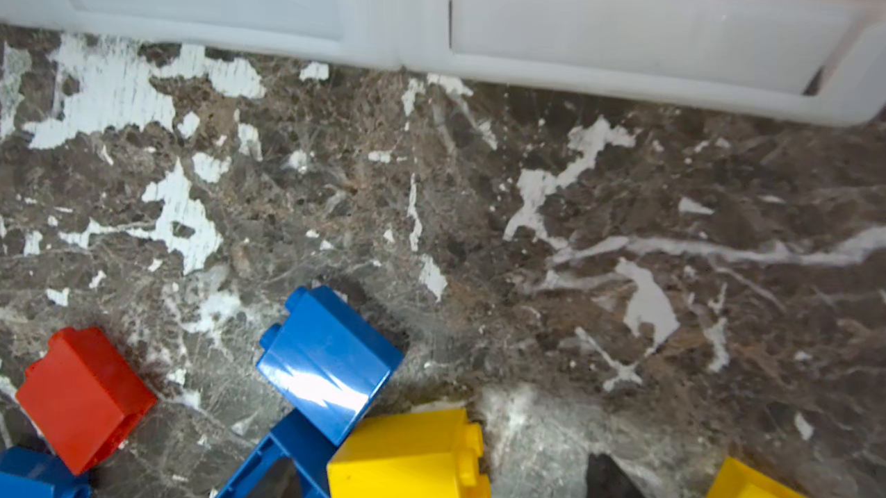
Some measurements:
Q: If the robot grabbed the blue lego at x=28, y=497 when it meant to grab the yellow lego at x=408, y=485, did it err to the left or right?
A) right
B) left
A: B
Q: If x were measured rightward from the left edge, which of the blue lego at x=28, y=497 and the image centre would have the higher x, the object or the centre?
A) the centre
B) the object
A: A
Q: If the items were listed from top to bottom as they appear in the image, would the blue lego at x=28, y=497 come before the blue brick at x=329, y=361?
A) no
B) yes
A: A
